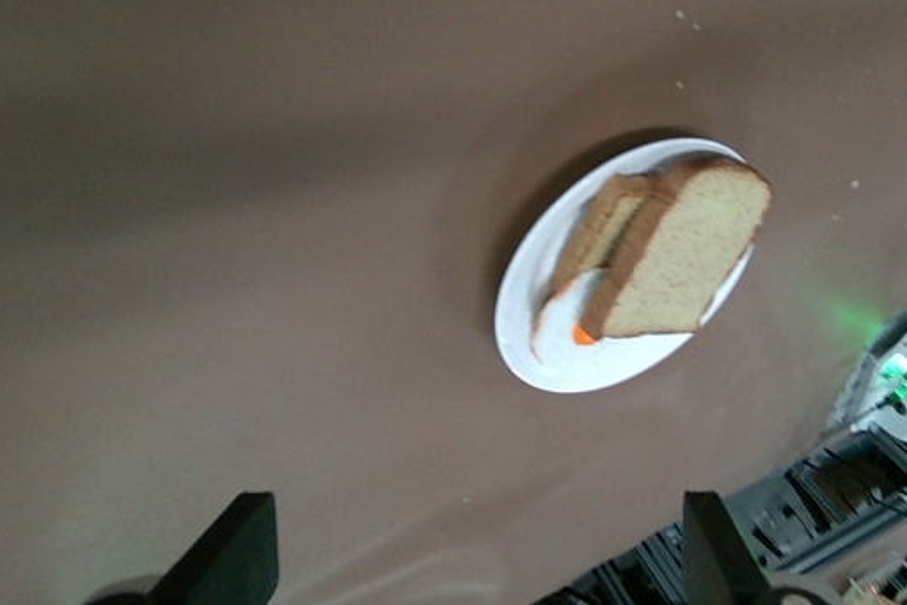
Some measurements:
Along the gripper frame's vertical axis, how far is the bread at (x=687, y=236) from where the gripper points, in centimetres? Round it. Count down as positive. -4
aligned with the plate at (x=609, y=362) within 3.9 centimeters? No.
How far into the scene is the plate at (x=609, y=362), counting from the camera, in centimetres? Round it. 53
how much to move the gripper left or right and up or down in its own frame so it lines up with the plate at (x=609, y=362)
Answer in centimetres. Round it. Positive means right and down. [+7, +6]
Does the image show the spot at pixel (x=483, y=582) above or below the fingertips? Below.
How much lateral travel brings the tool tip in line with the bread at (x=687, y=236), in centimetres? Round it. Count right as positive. +11
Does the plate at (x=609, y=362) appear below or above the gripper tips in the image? Above.
